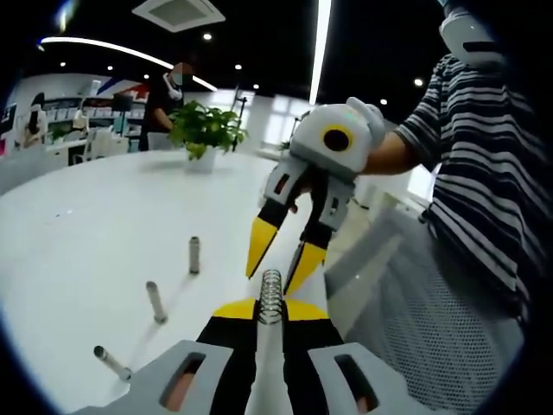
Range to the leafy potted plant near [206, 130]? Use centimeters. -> 70.5 centimeters
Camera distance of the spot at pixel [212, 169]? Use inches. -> 32.5 inches
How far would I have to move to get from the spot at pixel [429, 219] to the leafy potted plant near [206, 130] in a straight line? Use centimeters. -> 82.2 centimeters
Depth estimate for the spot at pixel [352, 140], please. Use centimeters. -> 13.9 centimeters
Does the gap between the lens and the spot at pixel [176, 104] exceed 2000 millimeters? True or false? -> false
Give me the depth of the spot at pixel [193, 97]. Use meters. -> 4.225 meters
